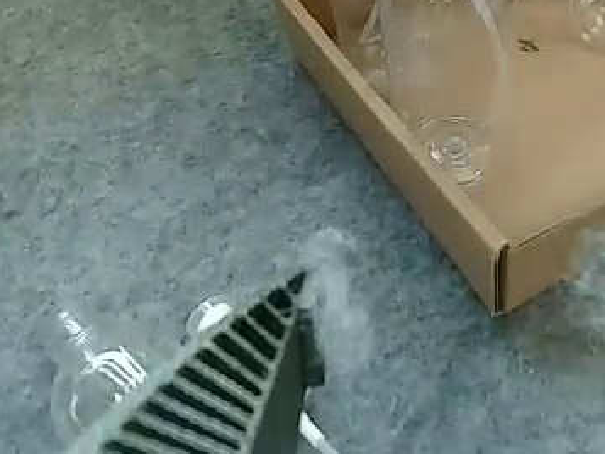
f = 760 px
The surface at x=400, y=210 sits 27.5 cm from the camera.
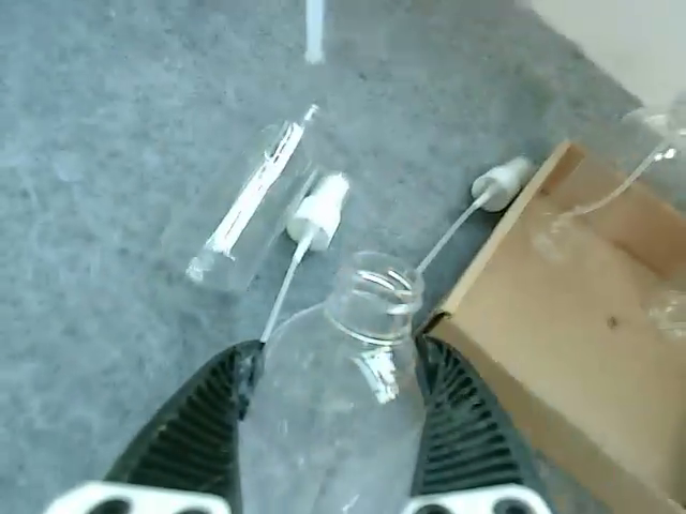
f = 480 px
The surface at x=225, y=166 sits 26.2 cm from the camera.
